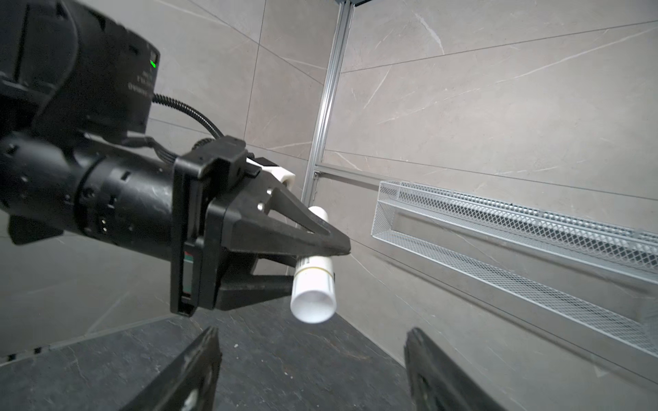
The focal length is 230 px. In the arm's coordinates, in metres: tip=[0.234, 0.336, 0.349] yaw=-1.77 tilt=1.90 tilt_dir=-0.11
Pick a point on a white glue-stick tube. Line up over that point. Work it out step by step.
White glue-stick tube: pixel (313, 284)
Spot straight below the gripper: below the image
Offset right in the image: about -0.002 m
Offset up in the image: about 0.028 m
Image right, in the arm's axes = (cos(yaw), sin(yaw)) = (cos(-1.77), sin(-1.77)) = (-0.198, -0.980)
Image up, in the arm's axes = (-sin(yaw), cos(yaw)) = (0.980, -0.198)
Move = offset right * image right + offset up * image up = -0.002 * (-0.198, -0.980) + 0.028 * (0.980, -0.198) = (0.028, -0.004) m
New position = tip + move = (0.234, 0.336) + (0.028, -0.004) = (0.262, 0.332) m
Length of the move = sqrt(0.028^2 + (-0.004)^2) = 0.028 m
Lined up before the move (within 0.02 m)? 0.028 >= 0.02, so no
